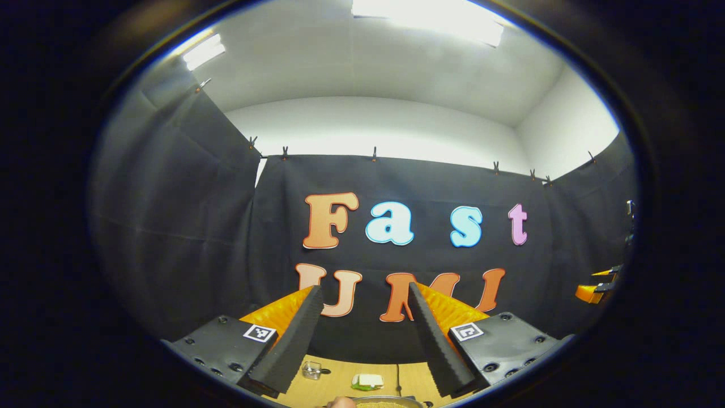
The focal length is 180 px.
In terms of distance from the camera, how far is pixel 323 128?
1.241 meters

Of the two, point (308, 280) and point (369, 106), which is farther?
point (369, 106)

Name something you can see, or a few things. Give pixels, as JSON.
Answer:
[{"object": "glass", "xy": [311, 370]}, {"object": "sandwich", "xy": [367, 381]}, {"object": "pot", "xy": [385, 401]}]

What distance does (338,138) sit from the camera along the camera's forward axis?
3.947ft

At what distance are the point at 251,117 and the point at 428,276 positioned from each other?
6.540ft

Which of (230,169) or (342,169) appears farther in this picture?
(342,169)

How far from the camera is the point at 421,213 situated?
2.476ft

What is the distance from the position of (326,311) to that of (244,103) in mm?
2278

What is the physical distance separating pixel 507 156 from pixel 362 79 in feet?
5.020

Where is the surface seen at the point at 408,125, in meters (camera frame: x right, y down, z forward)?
(0.348, -0.726, 1.258)

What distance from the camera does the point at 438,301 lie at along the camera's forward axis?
100 millimetres

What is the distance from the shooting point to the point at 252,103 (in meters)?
1.400

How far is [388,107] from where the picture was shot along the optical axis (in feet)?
4.324

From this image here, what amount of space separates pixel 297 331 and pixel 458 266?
777mm

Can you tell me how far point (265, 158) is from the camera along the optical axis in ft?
2.810

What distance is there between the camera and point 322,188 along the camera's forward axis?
82.1 centimetres

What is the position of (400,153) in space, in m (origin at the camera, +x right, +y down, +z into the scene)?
(0.183, -0.311, 0.871)

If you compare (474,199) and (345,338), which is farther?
(474,199)
